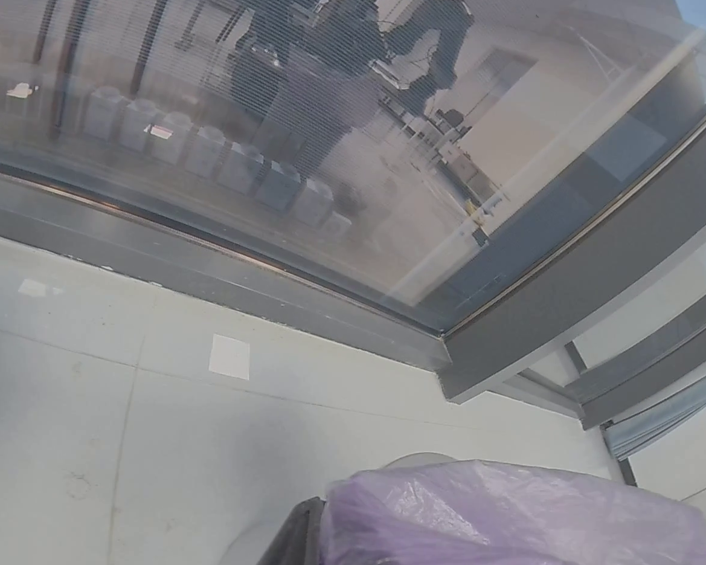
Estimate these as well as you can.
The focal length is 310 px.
the surface at (56,530) ↔ the surface at (87,296) distance = 29 cm
distance camera to the surface at (87,296) = 34 cm
more remote of the surface at (58,209) and the surface at (56,530) = the surface at (58,209)
the surface at (343,327) distance to camera = 59 cm
the surface at (441,366) camera depth = 74 cm
distance from camera to the surface at (525,424) = 96 cm
the surface at (113,538) distance from lens = 18 cm
